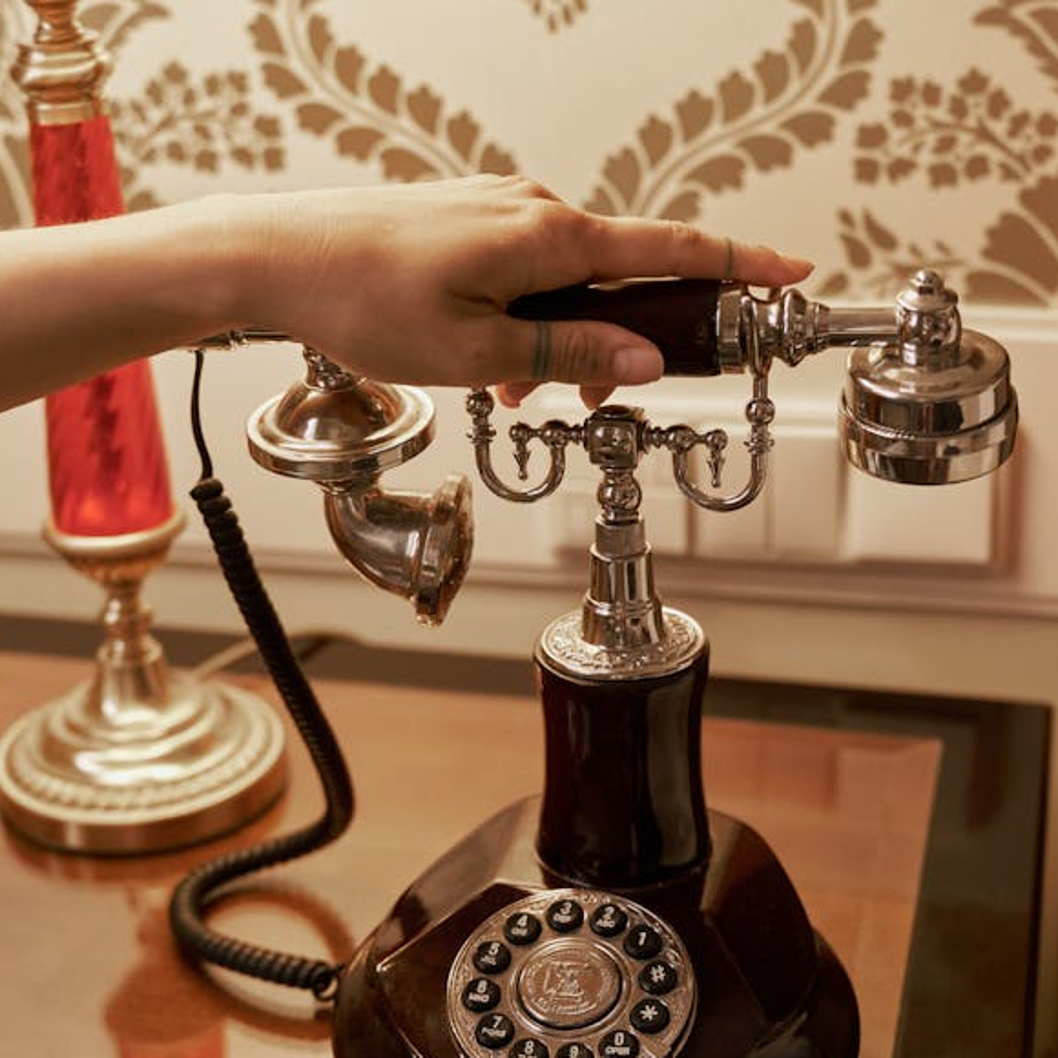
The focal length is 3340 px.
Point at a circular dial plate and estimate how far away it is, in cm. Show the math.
Pixel: (570, 996)
Edge pixels: (449, 1013), (694, 976)
Span in the image = √((694 − 449)² + (1013 − 976)²) = 248 px
Actual span ≈ 7.5 cm
Depth = focal length × actual span / span in the image = 3340 × 7.5 / 248 = 101.0 cm
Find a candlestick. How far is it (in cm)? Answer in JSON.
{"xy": [101, 442], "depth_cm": 124.0}
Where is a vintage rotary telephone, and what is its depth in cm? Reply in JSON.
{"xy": [606, 880], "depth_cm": 104.1}
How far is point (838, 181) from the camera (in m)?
1.324
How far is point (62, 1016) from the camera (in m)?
1.155
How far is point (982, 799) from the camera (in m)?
1.260
